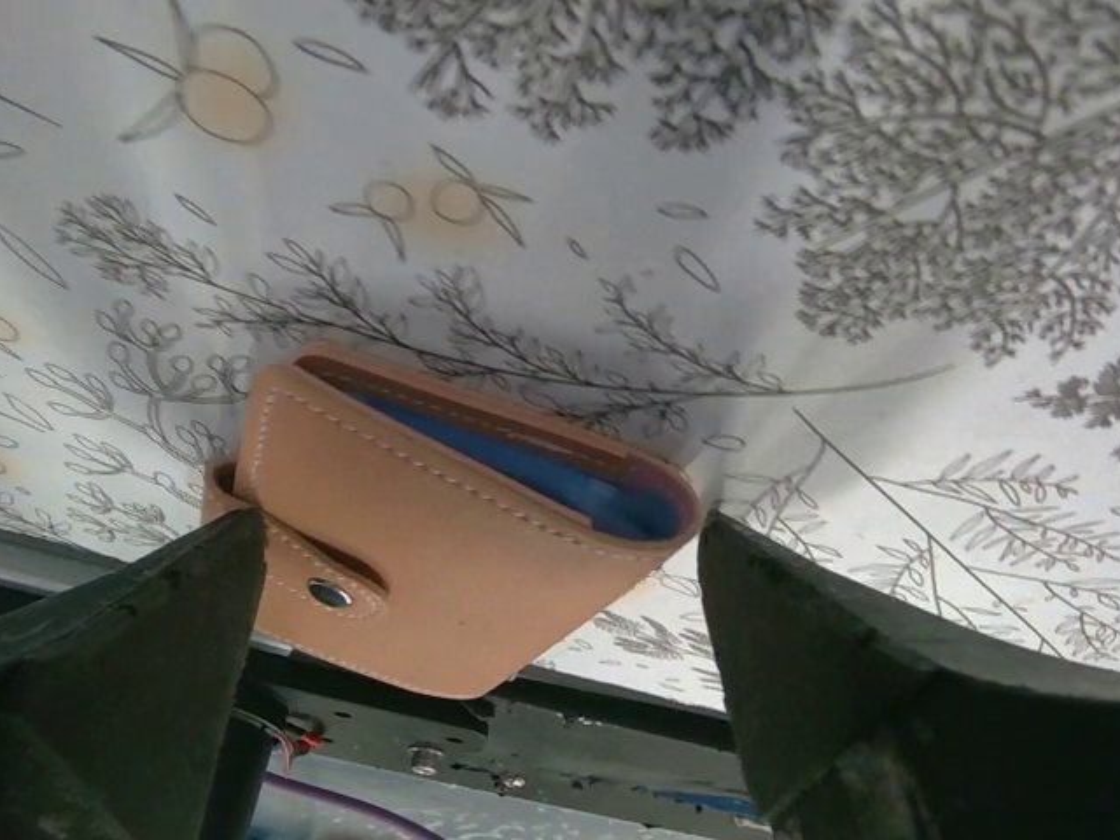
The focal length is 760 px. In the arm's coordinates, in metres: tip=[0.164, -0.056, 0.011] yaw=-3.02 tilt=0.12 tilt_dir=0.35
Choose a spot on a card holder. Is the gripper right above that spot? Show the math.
Card holder: at (443, 567)
Going straight down, the gripper lands at: (475, 522)
Offset right in the picture ≈ -0.004 m
Offset up in the picture ≈ -0.001 m
Picture right, in the arm's axes = (cos(yaw), sin(yaw)) = (cos(-3.02), sin(-3.02)) = (-0.993, -0.121)
Picture up, in the arm's axes = (-sin(yaw), cos(yaw)) = (0.121, -0.993)
Move = offset right × picture right + offset up × picture up = -0.004 × (-0.993, -0.121) + (-0.001) × (0.121, -0.993) = (0.004, 0.001) m
Goal = tip + move = (0.164, -0.056) + (0.004, 0.001) = (0.168, -0.055) m
Distance to move = √(0.004² + 0.001²) = 0.004 m
Lined up (within 0.02 m)? 0.004 < 0.02, so yes
